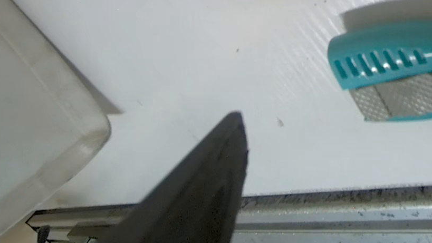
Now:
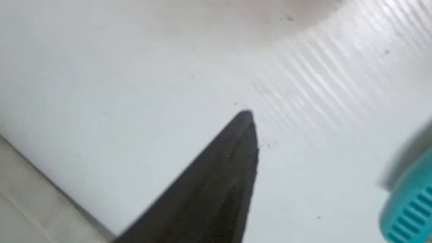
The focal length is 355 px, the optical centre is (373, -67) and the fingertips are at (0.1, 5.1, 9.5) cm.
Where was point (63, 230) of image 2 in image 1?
[49, 71]
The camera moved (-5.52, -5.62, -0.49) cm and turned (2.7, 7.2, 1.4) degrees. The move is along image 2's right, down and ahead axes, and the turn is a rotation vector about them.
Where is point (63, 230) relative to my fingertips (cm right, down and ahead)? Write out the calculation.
Match in image 1: (49, 71)
Lens distortion: small
With the camera's turn undone = (49, 71) rotated by (-2.7, -7.2, -1.4) degrees = (-48, 122)
Parallax in x = -48 - 63 = -111 px
Pixels from centre = -48 - 373 = -421 px
Depth = (focal length * move right - pixels from centre * move ahead) / parallax = (355 * (-5.52) - (-421) * (-0.49)) / (-111) = (-1959.6 - 206.29) / (-111) = -2165.89 / (-111) = 19.5 cm
Right of the camera ≈ -17.1 cm
Down from the camera ≈ 15.3 cm
From the fingertips = (right, down, depth) - fingertips = (-17.1, 15.3, 19.5) - (0.1, 5.1, 9.5) = (-17.2, 10.2, 10.0) cm
Between the fingers? no
